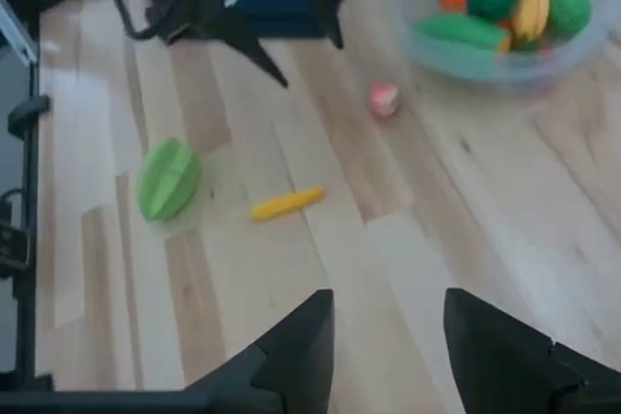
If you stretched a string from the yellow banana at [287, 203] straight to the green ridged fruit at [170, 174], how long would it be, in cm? 11.3cm
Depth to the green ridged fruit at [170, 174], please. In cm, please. 37.7cm
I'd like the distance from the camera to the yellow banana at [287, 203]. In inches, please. 14.3in
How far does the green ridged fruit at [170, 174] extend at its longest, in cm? 7.6cm
